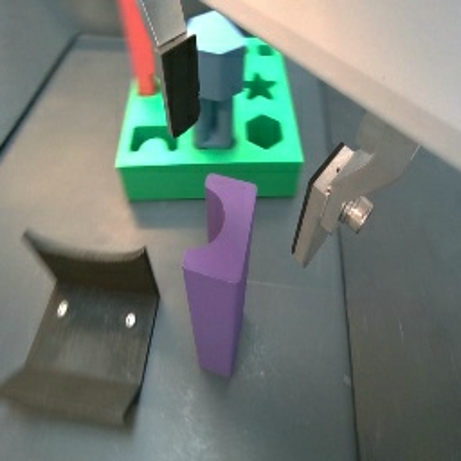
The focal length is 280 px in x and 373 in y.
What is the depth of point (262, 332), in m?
0.301
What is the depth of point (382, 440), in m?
0.235
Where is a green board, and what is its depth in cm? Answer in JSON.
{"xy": [152, 164], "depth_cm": 34.1}
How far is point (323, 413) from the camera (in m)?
0.266
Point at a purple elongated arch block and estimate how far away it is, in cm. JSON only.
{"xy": [215, 272], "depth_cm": 16.1}
